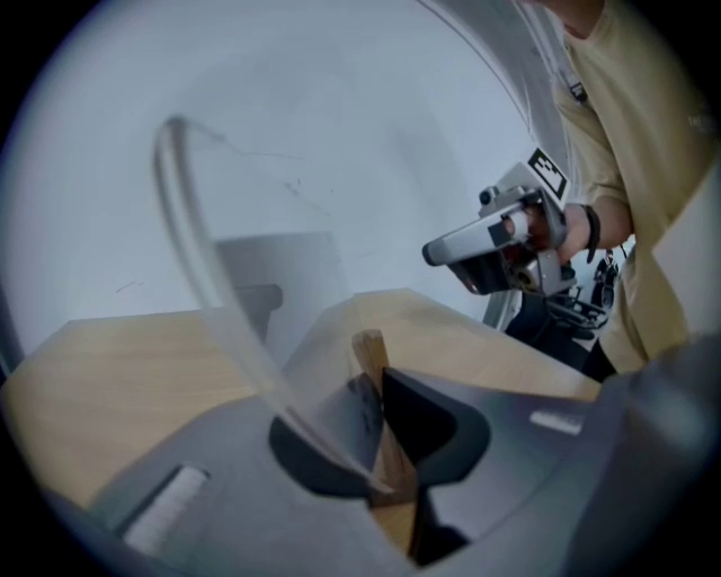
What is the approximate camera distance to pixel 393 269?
47.6cm

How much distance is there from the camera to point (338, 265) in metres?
0.387

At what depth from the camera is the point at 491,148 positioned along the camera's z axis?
59.9 cm

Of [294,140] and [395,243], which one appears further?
[395,243]

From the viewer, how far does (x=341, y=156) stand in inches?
12.47

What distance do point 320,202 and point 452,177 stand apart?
487 millimetres

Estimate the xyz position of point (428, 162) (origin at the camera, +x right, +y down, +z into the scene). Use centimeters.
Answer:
(19.5, -37.8, 43.6)

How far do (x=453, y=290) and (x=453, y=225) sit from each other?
0.260 metres

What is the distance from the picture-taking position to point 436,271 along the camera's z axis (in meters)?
0.578

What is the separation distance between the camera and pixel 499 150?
0.647 m

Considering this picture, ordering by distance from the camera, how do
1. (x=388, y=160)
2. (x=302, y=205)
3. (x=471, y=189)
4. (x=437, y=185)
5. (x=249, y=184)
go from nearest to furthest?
1. (x=249, y=184)
2. (x=302, y=205)
3. (x=388, y=160)
4. (x=437, y=185)
5. (x=471, y=189)

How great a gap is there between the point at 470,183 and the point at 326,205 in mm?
612

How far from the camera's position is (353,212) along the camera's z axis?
371 millimetres

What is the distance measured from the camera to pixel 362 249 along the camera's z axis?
1.342 ft

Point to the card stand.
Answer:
(370, 357)

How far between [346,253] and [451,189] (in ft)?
1.486

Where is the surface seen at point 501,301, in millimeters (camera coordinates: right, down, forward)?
(1034, 116, 1080)

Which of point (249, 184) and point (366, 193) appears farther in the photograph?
point (366, 193)
